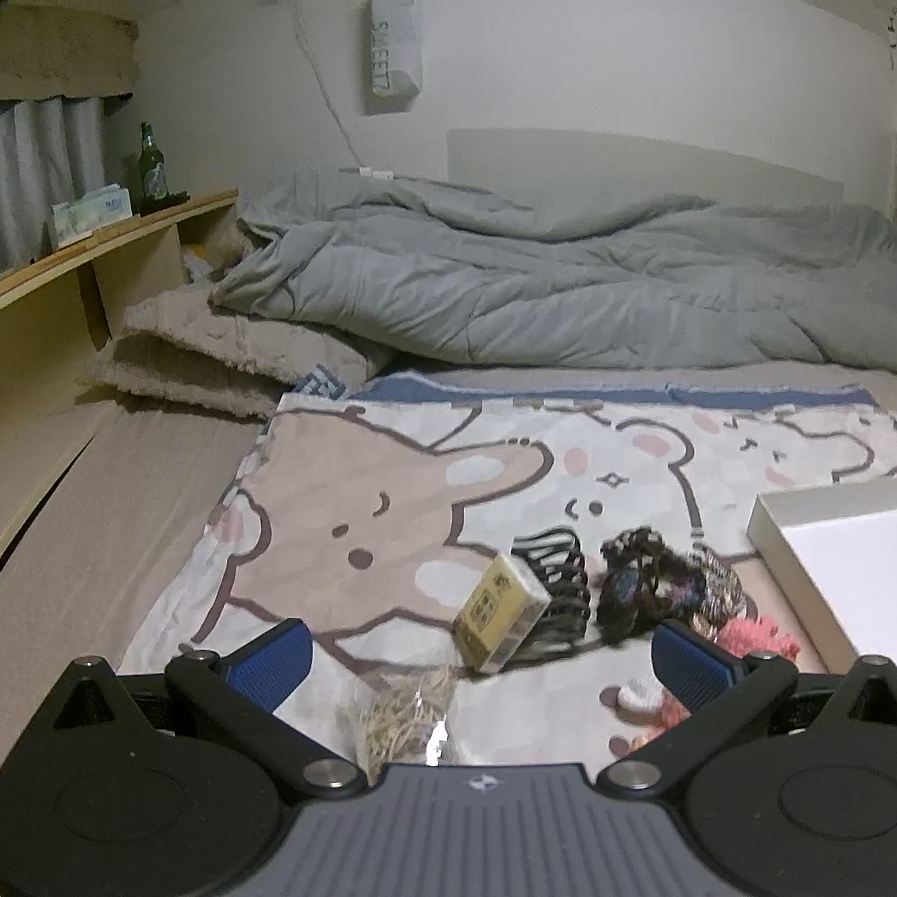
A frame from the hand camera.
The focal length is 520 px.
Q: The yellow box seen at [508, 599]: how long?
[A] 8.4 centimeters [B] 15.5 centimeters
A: A
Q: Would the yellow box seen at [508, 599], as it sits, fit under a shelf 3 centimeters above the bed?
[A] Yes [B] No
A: B
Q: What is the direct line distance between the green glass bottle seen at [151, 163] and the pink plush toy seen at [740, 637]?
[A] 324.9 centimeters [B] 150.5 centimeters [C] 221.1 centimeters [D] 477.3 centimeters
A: B
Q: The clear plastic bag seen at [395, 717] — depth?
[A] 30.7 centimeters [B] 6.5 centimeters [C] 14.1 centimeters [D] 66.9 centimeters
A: A
